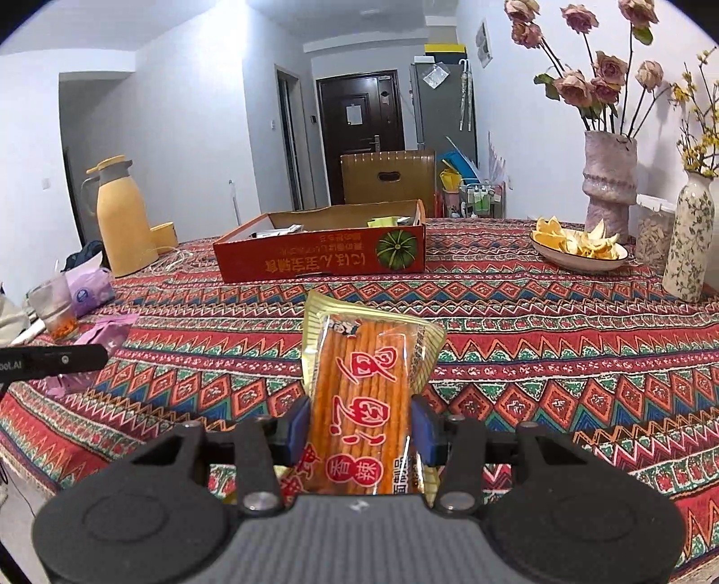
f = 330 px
The camera's distance to the surface at (409, 117) comes out to 4.08m.
The camera's distance to the surface at (539, 93) comes out to 1.02m.
The camera's distance to the surface at (401, 61) comes out to 3.61m.
The camera's distance to the surface at (280, 165) comes out to 3.22m.
